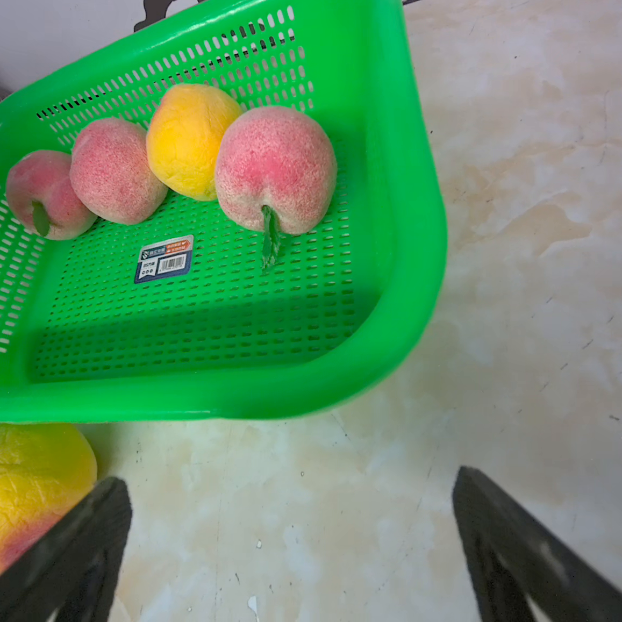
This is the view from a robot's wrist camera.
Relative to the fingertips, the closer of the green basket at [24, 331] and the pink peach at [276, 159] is the pink peach.
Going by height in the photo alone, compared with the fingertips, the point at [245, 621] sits lower.
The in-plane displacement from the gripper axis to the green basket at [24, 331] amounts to 0.239 meters left and 0.087 meters down.
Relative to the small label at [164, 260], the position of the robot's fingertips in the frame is lower.
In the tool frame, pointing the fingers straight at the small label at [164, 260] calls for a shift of 0.109 meters left and 0.027 meters down.
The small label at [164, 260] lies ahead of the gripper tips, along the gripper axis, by 0.219 meters.
